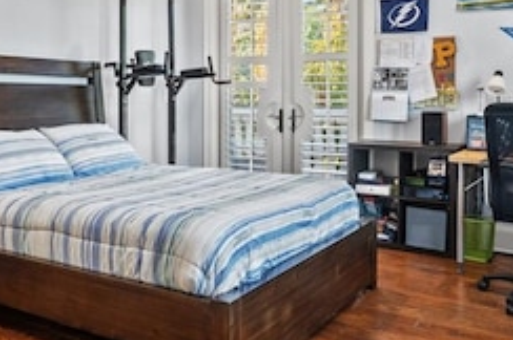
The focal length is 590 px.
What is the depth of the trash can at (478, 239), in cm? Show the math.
Edge pixels: (479, 216), (477, 263)
True size ≈ 32.5 cm
Apparent size = √((479 − 477)² + (263 − 216)²) = 47 px
Distance from the camera = focal length × true size ÷ apparent size = 590 × 32.5 ÷ 47 = 408.0 cm
